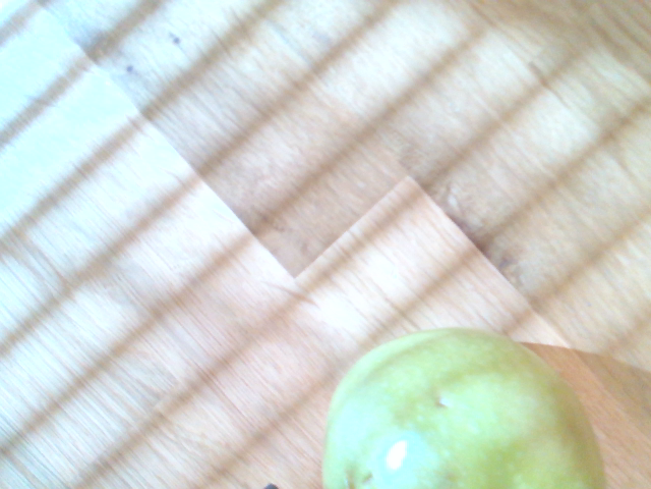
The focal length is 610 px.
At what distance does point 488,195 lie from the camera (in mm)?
194

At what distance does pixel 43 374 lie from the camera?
0.668ft

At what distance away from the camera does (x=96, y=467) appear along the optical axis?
0.204 m

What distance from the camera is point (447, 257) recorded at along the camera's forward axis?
196 millimetres

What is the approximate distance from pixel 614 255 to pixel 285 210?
0.341 ft

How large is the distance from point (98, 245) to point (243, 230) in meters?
0.047

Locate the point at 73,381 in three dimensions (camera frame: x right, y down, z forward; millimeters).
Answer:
(-83, 47, 203)

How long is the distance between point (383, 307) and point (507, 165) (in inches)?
2.32

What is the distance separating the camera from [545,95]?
0.629ft

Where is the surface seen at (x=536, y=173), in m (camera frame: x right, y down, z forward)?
(0.065, -0.020, 0.193)

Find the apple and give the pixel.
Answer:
(464, 418)

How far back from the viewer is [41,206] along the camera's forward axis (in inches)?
7.91

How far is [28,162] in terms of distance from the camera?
0.657ft

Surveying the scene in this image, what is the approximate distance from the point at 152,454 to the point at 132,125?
0.107 meters

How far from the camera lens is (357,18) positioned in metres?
0.193
